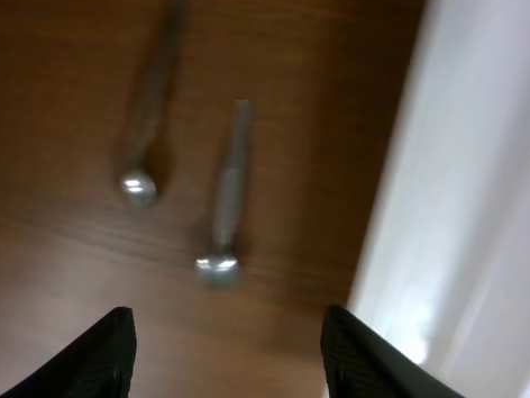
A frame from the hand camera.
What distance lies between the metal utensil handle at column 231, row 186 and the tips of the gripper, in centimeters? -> 13.5 cm
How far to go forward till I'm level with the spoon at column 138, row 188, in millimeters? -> 145 mm
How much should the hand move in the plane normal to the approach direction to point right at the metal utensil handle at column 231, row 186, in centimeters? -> right 0.1 cm, then down 2.1 cm
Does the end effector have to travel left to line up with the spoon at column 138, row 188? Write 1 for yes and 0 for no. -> 1
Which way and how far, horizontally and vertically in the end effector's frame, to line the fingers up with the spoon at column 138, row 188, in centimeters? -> left 6.0 cm, then down 2.8 cm
